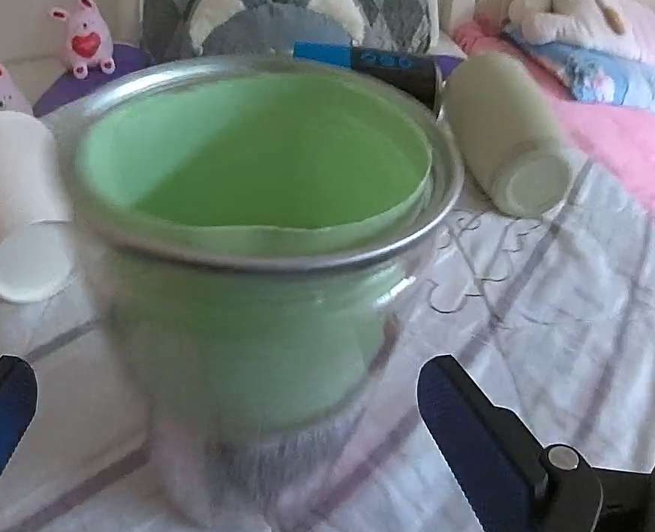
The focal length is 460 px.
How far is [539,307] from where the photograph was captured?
0.229 m

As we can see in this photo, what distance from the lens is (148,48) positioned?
90.3 cm

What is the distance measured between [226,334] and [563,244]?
10.49 inches

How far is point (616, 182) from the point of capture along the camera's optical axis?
1.118 ft

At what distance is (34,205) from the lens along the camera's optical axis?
0.175m

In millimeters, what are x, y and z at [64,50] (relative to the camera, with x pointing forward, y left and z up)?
(720, 497, 422)

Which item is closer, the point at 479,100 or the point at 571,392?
the point at 571,392

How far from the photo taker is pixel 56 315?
0.190m

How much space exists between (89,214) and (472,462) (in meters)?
0.088

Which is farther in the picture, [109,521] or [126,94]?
[109,521]

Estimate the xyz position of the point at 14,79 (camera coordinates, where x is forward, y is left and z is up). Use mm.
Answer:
(985, 846, 518)

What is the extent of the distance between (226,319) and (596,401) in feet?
0.658

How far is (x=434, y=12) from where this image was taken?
0.964 m

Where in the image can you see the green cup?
(257,212)

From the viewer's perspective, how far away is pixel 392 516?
14.9 centimetres

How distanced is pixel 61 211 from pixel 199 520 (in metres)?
0.147

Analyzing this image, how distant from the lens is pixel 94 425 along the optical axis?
0.156 metres

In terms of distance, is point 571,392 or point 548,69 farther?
point 548,69
